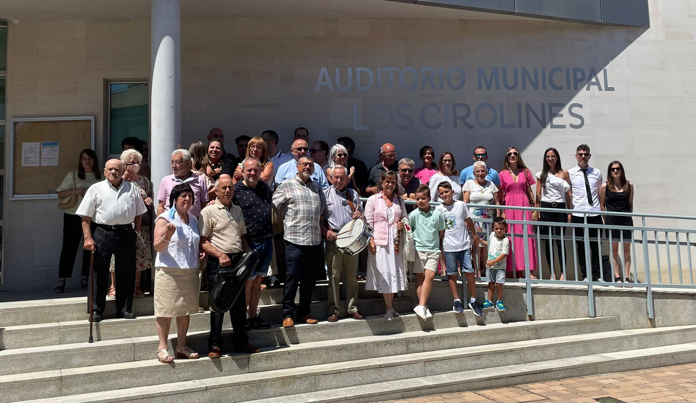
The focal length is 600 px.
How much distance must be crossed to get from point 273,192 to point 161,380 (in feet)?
7.46

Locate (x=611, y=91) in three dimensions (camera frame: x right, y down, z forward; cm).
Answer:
(443, -185, 1004)

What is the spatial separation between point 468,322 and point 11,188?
6.44 m

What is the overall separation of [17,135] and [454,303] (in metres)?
6.46

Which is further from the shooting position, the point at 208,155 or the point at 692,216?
the point at 692,216

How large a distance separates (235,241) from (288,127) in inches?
158

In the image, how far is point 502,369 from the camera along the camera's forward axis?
6133 millimetres

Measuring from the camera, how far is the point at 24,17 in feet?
27.5

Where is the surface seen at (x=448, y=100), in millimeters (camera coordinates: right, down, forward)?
(1635, -1640, 9703)

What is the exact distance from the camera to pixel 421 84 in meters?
9.66

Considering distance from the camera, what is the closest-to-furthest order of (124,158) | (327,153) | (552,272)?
(124,158) → (552,272) → (327,153)

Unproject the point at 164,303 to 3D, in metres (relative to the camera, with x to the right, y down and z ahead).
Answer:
(-1.60, 0.89, 5.19)

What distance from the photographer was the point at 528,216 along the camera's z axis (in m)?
8.62

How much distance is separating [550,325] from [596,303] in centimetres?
98

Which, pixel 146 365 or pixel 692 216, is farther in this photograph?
pixel 692 216

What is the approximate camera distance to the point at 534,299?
7.41 m

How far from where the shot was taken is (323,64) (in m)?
9.41

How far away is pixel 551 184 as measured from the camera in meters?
8.65

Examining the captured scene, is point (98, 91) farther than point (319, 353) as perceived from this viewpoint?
Yes

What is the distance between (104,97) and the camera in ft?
28.6

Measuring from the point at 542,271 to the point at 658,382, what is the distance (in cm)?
267

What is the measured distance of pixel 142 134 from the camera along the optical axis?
29.0 ft

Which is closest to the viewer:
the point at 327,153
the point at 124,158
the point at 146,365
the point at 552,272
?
the point at 146,365
